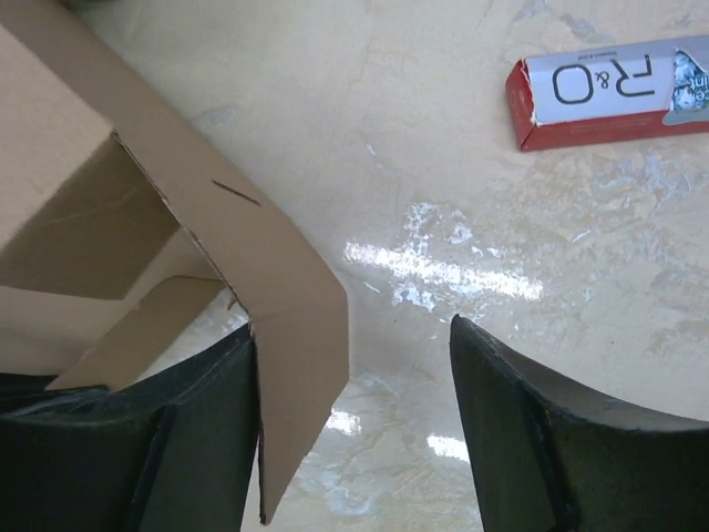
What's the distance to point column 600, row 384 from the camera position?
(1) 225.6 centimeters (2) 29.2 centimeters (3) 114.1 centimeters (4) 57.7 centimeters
2
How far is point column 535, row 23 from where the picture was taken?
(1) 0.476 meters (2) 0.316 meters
2
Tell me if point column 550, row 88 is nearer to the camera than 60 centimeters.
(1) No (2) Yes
2
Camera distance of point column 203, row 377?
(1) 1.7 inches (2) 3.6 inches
2
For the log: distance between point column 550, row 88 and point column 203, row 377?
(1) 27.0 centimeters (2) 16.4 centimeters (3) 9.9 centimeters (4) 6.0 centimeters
1
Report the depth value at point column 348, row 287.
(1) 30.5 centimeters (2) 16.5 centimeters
1
